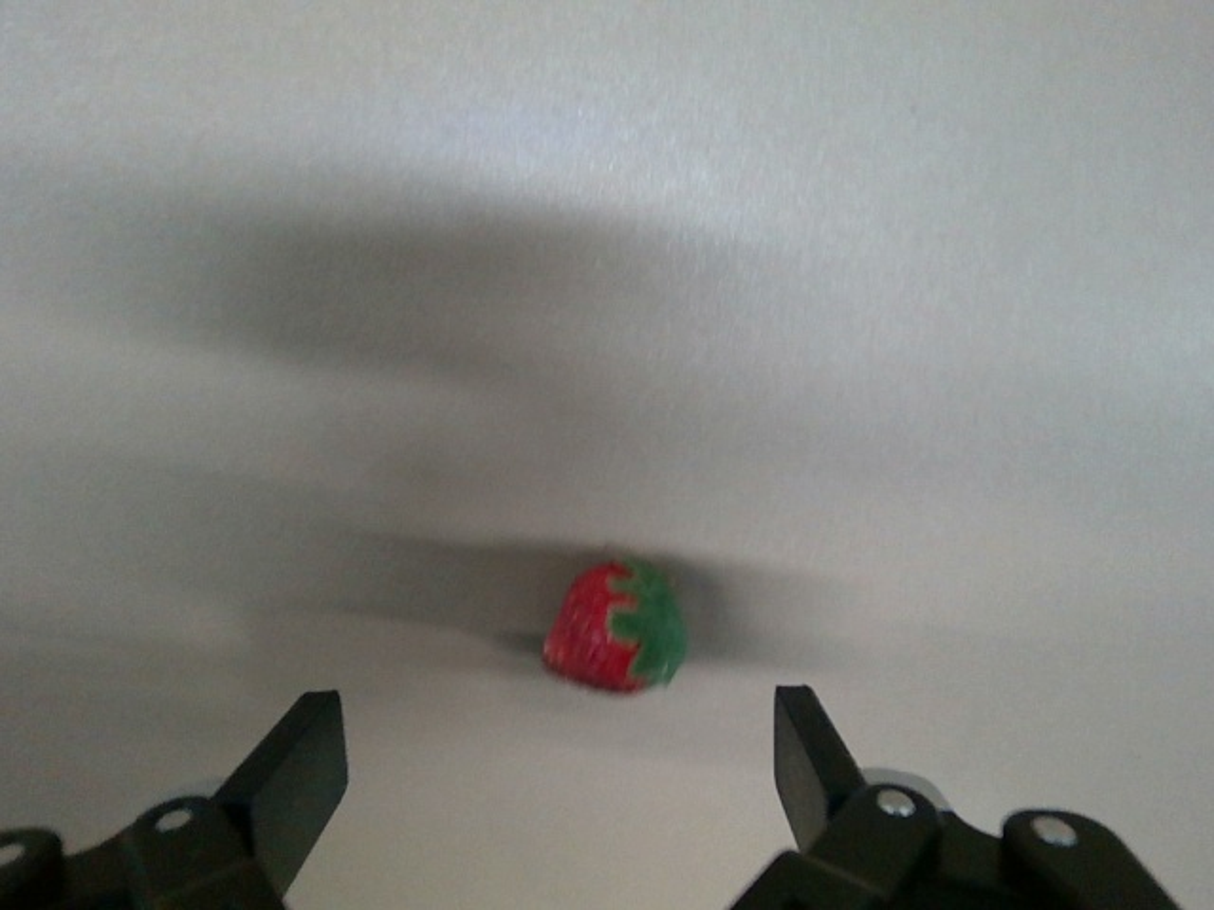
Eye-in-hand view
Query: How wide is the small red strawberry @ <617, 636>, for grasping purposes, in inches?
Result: 1.2
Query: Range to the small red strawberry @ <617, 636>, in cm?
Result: 15.8
